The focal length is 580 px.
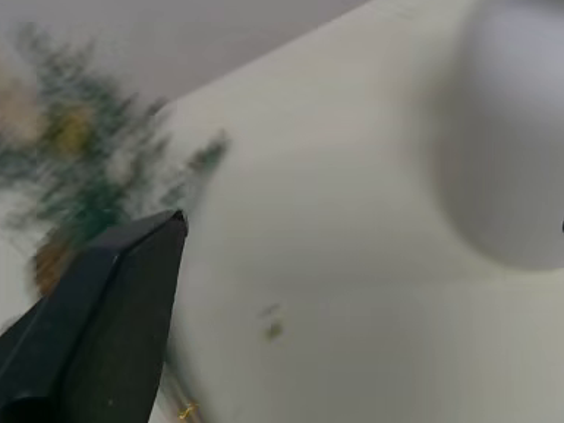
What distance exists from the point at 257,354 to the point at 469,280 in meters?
0.10

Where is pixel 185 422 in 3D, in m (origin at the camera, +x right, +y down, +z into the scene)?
(-0.040, 0.088, 0.247)

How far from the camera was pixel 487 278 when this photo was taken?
0.26 metres

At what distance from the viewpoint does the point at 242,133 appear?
0.32 meters

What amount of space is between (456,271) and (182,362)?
12.9 centimetres

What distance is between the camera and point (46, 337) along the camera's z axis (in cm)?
6.6

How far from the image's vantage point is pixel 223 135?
32.3 centimetres

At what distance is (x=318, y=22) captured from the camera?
1.206 feet

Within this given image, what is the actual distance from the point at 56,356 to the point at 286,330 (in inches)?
7.98

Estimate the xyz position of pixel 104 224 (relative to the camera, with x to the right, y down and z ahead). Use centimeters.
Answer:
(-8.2, 0.6, 27.3)

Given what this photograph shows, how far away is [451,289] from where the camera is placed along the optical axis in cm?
25.7

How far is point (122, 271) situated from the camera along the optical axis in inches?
2.99

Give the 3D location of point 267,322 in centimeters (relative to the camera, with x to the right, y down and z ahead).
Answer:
(-0.6, 5.0, 26.4)

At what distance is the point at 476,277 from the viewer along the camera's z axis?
0.26m

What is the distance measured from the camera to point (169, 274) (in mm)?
95
